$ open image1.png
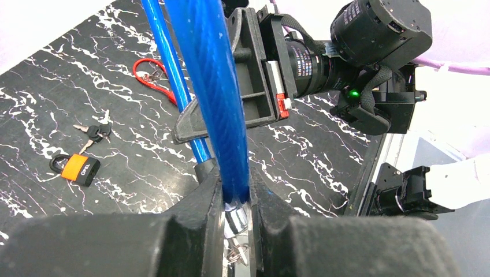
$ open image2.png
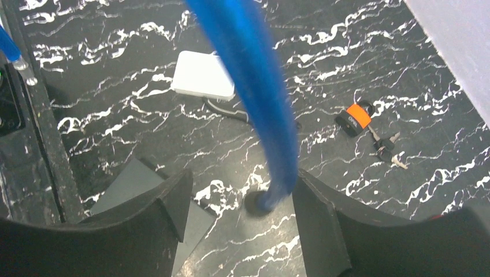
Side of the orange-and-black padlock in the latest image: right.
